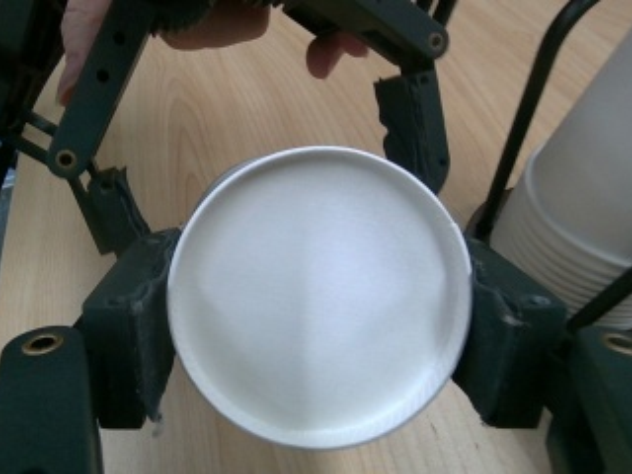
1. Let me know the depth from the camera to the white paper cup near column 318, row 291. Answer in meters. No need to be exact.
0.08m
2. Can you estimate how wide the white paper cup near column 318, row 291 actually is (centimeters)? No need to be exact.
6cm
